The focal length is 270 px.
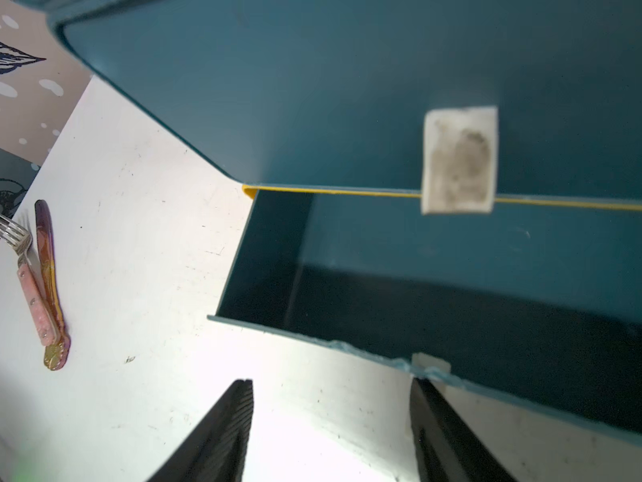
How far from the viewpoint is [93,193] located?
0.31 metres

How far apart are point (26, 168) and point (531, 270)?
0.62 m

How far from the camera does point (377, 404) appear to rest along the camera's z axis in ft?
0.48

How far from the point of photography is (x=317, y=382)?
0.532 ft

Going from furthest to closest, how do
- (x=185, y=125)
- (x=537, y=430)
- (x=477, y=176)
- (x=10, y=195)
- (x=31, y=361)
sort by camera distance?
1. (x=10, y=195)
2. (x=31, y=361)
3. (x=537, y=430)
4. (x=185, y=125)
5. (x=477, y=176)

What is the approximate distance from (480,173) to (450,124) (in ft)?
0.04

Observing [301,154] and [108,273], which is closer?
[301,154]

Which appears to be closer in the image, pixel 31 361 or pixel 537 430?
pixel 537 430

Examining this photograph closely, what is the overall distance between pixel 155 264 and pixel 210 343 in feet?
0.31

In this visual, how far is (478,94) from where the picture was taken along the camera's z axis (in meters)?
0.06

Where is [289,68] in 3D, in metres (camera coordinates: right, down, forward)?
(-0.007, -0.039, 0.065)

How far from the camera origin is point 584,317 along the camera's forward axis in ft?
0.41

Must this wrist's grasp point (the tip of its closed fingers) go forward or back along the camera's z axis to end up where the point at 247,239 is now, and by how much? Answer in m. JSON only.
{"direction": "forward", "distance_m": 0.053}

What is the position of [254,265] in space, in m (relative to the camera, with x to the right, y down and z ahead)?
(-0.038, 0.013, 0.154)

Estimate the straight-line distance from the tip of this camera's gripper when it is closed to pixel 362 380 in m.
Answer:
0.07

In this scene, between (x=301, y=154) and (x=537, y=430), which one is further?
(x=537, y=430)

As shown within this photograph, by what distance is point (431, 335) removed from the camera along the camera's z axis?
0.15 m

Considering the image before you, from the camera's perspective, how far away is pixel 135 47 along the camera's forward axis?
6.9cm

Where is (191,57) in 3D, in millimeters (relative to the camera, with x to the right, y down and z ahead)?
(-32, -43, 68)

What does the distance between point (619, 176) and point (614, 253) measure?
0.09 metres

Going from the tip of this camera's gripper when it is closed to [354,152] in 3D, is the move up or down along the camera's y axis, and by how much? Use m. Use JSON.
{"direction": "up", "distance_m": 0.076}

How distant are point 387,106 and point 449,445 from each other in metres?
0.08

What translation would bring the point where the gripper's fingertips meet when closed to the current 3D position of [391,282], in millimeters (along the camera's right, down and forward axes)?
(40, -27, 67)

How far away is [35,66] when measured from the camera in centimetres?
39.9

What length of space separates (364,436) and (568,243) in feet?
0.47

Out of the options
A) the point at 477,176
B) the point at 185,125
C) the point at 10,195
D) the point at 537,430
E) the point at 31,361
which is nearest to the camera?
the point at 477,176

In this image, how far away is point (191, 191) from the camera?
25.4 cm
